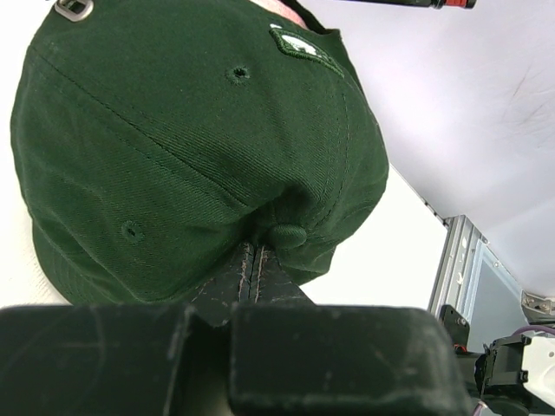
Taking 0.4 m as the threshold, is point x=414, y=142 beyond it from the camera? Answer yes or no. yes
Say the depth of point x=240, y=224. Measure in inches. about 5.0 in
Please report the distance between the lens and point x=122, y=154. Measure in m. about 0.111 m
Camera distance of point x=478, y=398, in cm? about 45.2 cm
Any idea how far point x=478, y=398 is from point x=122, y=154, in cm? about 54.4 cm
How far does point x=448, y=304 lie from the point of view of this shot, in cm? about 56.4 cm
